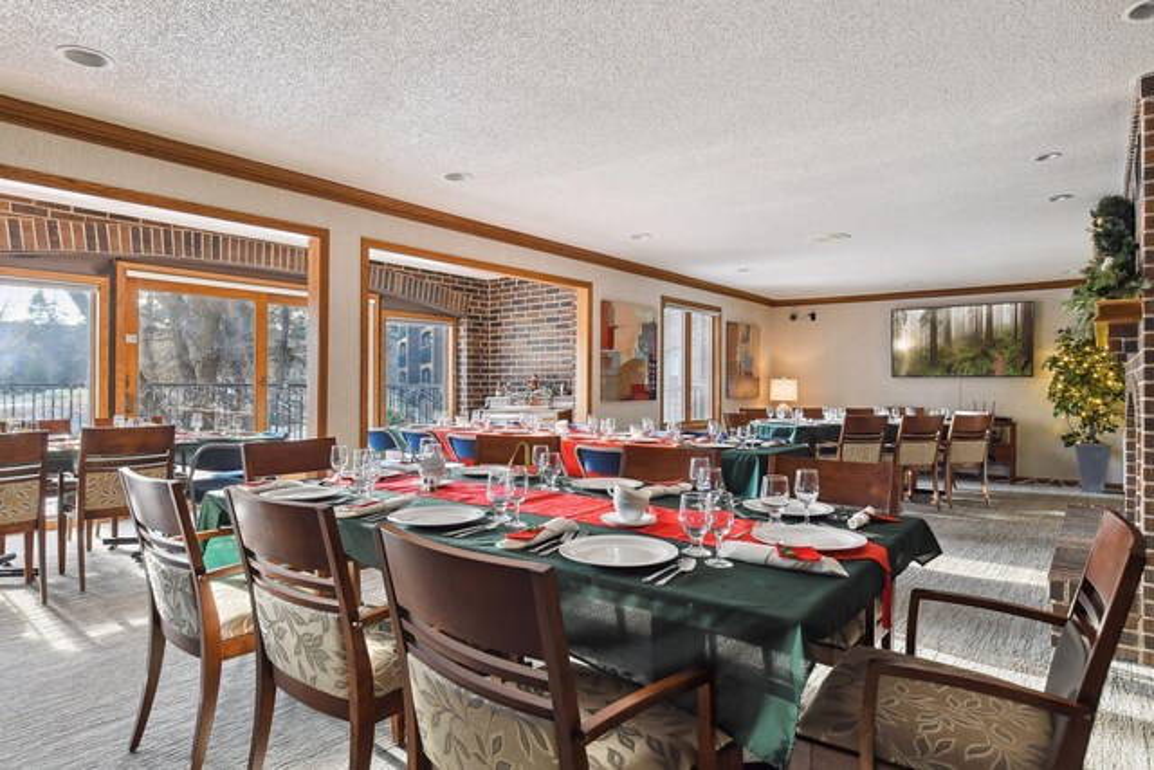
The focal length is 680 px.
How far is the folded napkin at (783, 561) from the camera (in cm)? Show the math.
Opposite edges: (721, 548), (843, 567)
Actual size ≈ 27.5 cm
Apparent size = √((843 - 721)² + (567 - 548)²) = 123 px
Depth = focal length × actual size / apparent size = 680 × 27.5 / 123 = 152.0 cm
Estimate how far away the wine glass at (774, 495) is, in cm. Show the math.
Opposite edges: (776, 473), (773, 522)
Actual size ≈ 12.8 cm
Apparent size = √((776 - 773)² + (522 - 473)²) = 49 px
Depth = focal length × actual size / apparent size = 680 × 12.8 / 49 = 177.6 cm
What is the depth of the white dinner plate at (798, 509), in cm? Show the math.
Opposite edges: (785, 507), (835, 510)
Actual size ≈ 14.8 cm
Apparent size = √((835 - 785)² + (510 - 507)²) = 50 px
Depth = focal length × actual size / apparent size = 680 × 14.8 / 50 = 201.3 cm
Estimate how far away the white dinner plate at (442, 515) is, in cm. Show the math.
Opposite edges: (388, 515), (486, 515)
Actual size ≈ 28.5 cm
Apparent size = 486 - 388 = 98 px
Depth = focal length × actual size / apparent size = 680 × 28.5 / 98 = 197.8 cm
